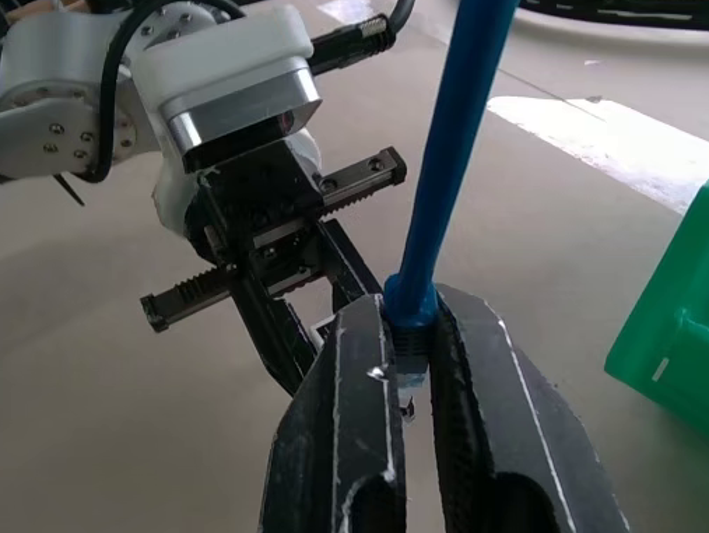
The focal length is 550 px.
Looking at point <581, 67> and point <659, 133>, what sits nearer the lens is point <659, 133>.
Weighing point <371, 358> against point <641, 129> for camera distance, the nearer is point <371, 358>.
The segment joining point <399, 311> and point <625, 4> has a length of 42 centimeters.
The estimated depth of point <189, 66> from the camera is 15 centimeters.
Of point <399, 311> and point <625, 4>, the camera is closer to point <399, 311>.
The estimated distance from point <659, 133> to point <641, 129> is 1 centimeter.
